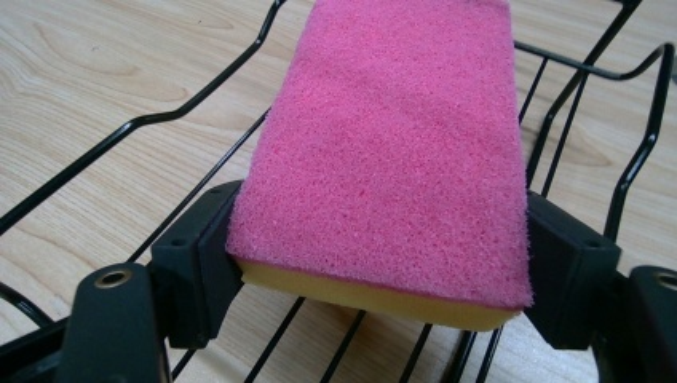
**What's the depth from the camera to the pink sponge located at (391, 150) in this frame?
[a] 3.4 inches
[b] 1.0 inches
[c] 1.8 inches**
[a]

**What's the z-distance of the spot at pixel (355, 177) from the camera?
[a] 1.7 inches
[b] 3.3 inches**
[b]

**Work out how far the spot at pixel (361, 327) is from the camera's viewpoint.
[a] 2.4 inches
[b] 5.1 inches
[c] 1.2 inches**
[b]

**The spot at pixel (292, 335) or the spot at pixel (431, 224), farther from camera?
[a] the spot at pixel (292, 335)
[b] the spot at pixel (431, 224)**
[a]

